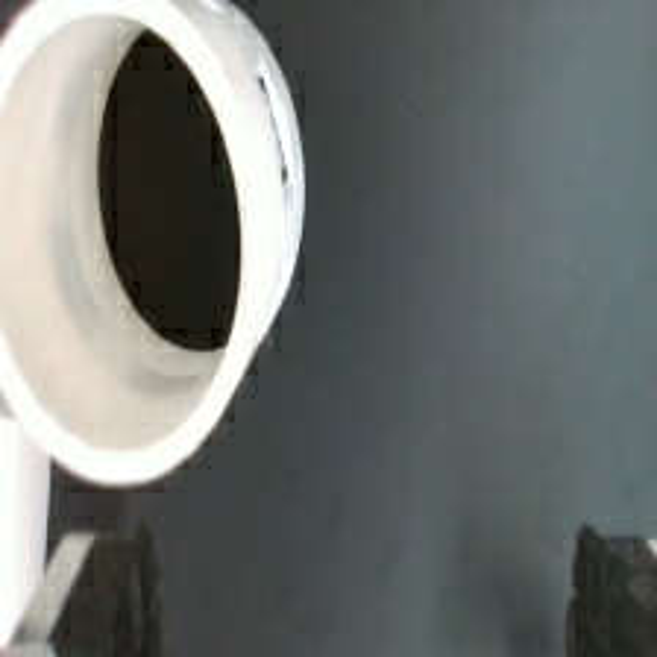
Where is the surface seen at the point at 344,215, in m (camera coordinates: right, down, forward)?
(0.005, -0.027, 0.203)

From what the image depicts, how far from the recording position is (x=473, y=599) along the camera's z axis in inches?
9.14

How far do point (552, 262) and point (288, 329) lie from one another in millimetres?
123

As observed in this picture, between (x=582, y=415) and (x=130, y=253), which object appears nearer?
(x=130, y=253)

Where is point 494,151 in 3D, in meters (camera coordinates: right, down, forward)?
(0.071, -0.043, 0.206)

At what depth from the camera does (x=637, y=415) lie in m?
0.230

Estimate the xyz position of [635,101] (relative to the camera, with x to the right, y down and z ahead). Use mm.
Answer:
(137, -57, 210)

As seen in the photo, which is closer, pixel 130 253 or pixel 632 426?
pixel 130 253

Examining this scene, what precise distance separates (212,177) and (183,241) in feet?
0.065

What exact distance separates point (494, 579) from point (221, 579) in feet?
0.438

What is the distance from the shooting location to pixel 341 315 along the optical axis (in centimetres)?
20.8

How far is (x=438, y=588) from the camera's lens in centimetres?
22.9

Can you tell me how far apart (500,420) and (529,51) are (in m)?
0.095

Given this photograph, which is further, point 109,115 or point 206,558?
point 206,558

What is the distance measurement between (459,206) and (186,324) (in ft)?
0.405

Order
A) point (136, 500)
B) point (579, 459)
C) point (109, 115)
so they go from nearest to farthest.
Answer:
point (109, 115)
point (136, 500)
point (579, 459)

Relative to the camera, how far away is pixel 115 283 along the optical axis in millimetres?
190

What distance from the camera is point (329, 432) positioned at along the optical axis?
214mm

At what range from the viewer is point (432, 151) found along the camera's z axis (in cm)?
20.3

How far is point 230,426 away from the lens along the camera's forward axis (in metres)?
0.208

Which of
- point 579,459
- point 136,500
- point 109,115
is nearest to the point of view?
point 109,115

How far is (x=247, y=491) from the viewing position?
0.698 feet
